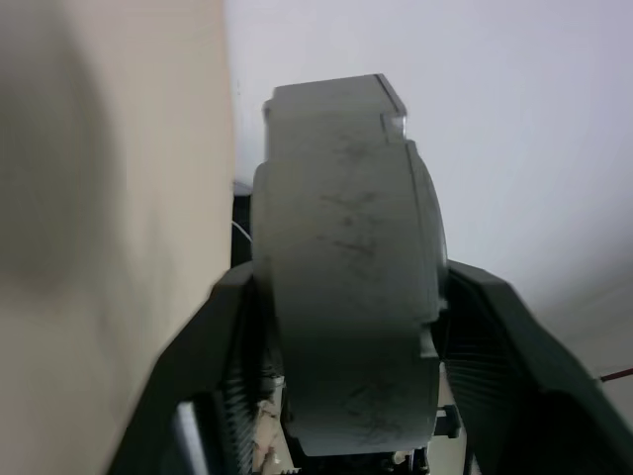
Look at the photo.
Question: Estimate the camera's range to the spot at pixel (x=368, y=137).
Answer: 8.6 cm

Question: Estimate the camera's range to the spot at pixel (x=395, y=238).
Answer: 7.4 cm

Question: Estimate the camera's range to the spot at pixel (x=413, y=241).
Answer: 7.3 cm

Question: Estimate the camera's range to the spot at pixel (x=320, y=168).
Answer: 8.2 cm

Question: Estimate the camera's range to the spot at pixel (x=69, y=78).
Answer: 14.7 cm

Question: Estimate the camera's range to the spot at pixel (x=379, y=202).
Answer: 7.7 cm

